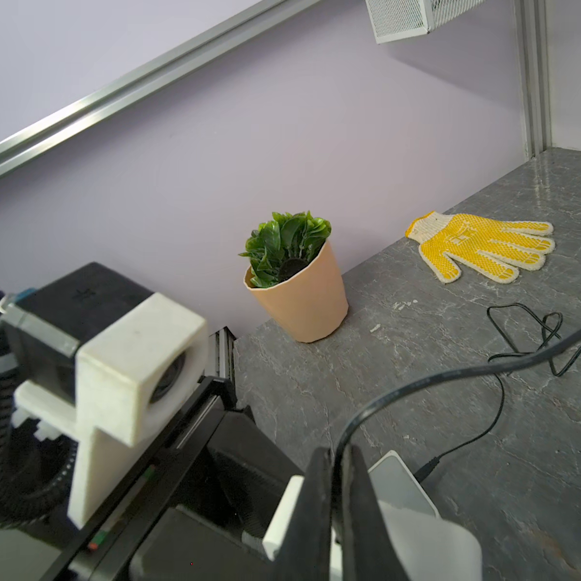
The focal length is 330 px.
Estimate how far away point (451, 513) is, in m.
0.272
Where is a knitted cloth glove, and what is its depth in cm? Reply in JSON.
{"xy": [488, 245], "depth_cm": 48.8}
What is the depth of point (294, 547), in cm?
6.0
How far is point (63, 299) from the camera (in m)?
0.096
